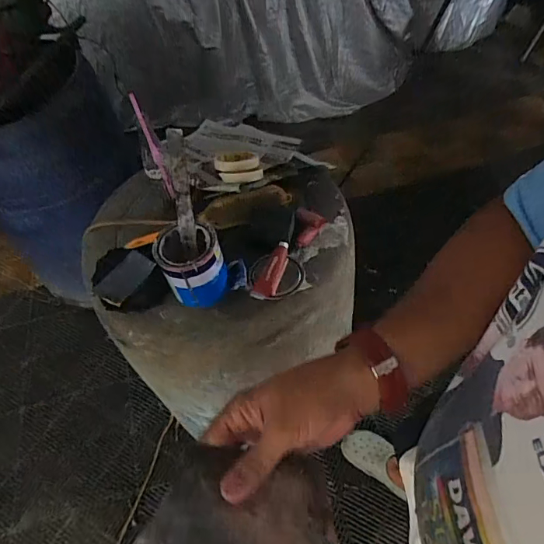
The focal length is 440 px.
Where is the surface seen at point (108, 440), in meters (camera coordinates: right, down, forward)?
(-0.554, 0.570, 1.482)

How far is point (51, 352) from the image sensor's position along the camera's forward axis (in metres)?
1.77

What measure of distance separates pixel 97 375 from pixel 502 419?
59.97 inches

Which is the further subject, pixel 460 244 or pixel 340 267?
pixel 340 267

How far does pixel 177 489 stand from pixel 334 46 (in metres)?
2.36

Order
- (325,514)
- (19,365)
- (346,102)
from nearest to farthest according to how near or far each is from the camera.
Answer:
(325,514), (19,365), (346,102)

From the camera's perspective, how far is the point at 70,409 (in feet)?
4.89

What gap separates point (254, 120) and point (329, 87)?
0.46m

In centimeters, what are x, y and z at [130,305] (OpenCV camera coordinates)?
(-25.4, 6.1, 78.8)

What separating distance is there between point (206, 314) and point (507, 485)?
54.8 cm

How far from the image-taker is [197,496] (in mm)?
329

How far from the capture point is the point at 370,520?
49.58 inches

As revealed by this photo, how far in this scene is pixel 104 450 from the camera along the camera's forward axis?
1.47m

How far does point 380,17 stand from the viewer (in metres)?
2.33

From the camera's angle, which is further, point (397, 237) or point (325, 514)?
point (397, 237)

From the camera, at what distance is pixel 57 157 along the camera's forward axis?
1.36 metres

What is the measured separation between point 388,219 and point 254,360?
1445mm

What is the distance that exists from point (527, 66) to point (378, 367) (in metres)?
2.53

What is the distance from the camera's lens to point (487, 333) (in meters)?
0.37

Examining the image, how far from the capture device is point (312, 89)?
2464 millimetres

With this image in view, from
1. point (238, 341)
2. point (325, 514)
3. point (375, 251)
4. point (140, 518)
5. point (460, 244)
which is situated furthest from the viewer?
point (375, 251)

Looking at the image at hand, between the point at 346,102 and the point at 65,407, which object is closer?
the point at 65,407

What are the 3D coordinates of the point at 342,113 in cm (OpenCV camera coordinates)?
(39.3, -88.3, 244.4)
